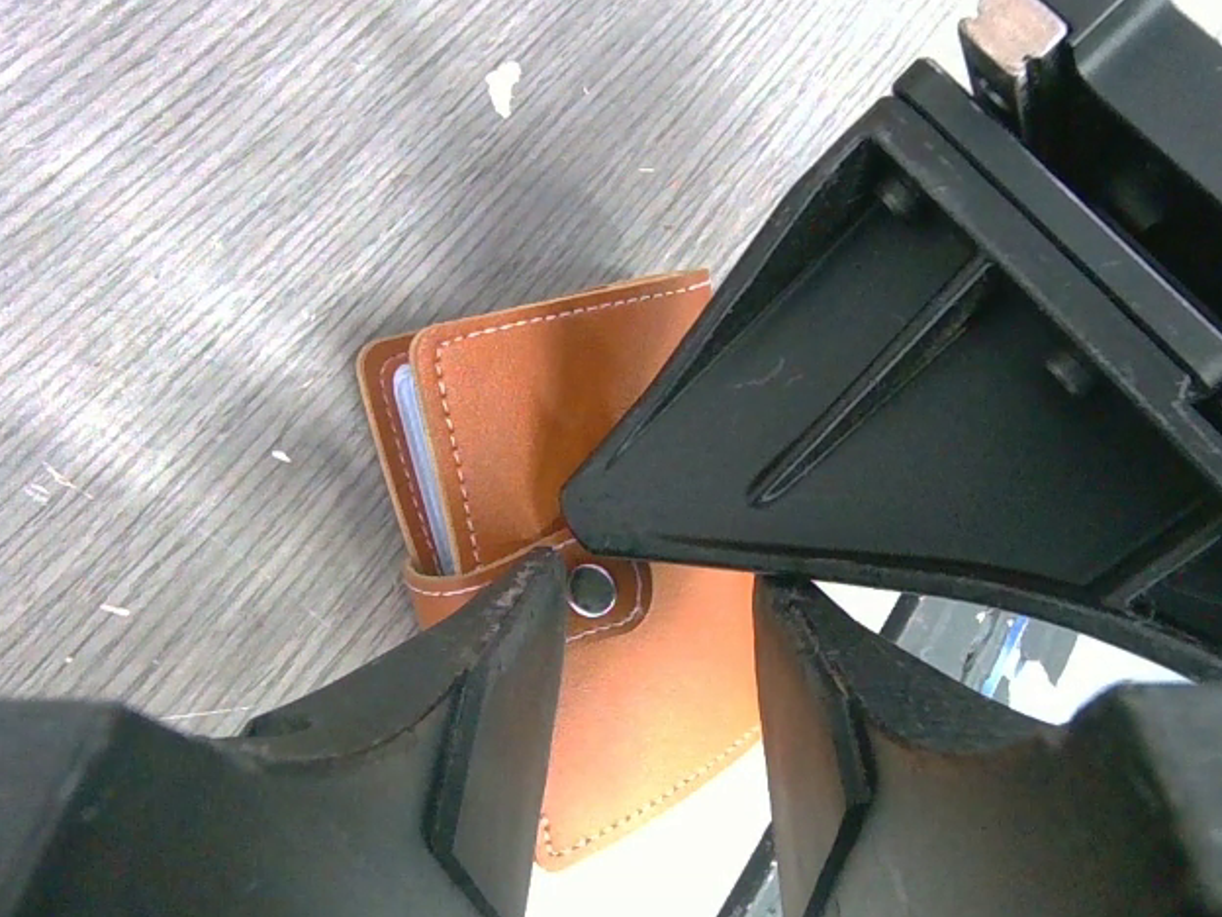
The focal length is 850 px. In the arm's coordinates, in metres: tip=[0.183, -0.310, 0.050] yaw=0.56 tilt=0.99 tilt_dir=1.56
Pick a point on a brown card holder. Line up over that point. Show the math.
Brown card holder: at (529, 375)
Where the gripper would land: (532, 533)
Error right in the image ≈ -0.018 m
Error up in the image ≈ 0.032 m
Image right, in the arm's axes = (cos(yaw), sin(yaw)) = (cos(0.56), sin(0.56)) = (0.847, 0.531)
Image up, in the arm's axes = (-sin(yaw), cos(yaw)) = (-0.531, 0.847)
Move = error right × image right + error up × image up = -0.018 × (0.847, 0.531) + 0.032 × (-0.531, 0.847) = (-0.032, 0.018) m
Goal = tip + move = (0.183, -0.310) + (-0.032, 0.018) = (0.151, -0.292) m
Length of the move = √((-0.032)² + 0.018²) = 0.037 m
Lined up before moving (within 0.02 m)? 0.037 ≥ 0.02, so no
